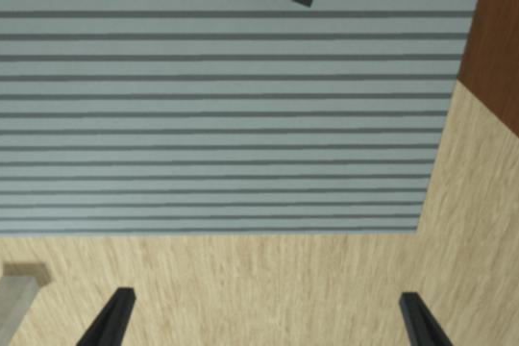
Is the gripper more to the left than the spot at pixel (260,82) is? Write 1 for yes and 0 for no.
0

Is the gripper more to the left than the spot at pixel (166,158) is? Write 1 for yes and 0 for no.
0

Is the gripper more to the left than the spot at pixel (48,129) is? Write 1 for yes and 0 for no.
0

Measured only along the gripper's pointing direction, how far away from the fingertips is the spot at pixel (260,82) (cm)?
34.5 cm.

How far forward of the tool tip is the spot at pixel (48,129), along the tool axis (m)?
0.337 m.

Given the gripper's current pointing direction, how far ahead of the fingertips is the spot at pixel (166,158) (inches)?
13.3 in.

